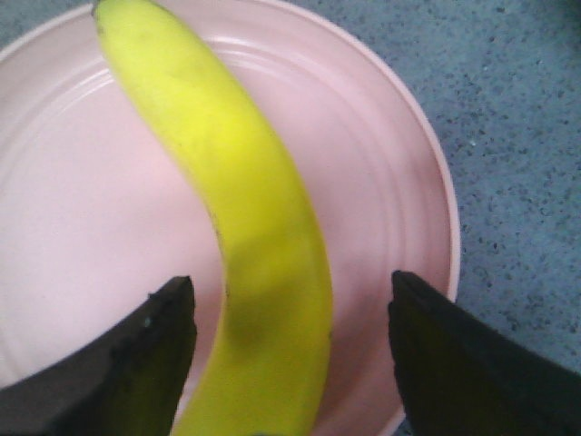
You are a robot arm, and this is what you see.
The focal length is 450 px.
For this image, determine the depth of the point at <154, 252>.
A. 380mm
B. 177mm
B
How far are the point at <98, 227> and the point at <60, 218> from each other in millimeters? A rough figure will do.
16mm
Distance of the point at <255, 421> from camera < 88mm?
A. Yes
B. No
B
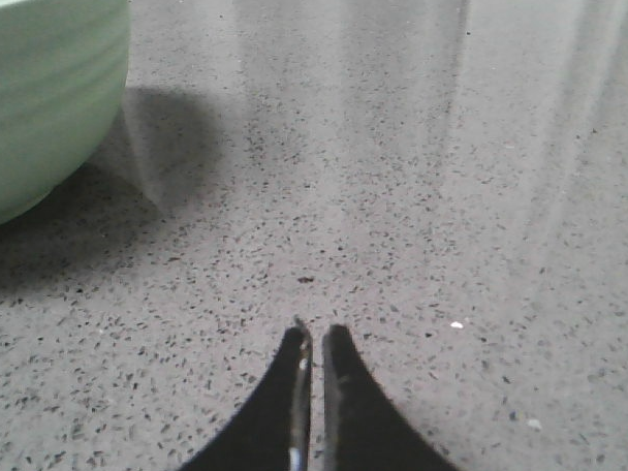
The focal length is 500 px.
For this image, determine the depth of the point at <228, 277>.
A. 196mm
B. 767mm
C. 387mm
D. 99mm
A
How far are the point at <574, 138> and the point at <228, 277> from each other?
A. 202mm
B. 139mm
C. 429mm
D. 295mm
A
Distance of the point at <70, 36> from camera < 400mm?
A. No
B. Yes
B
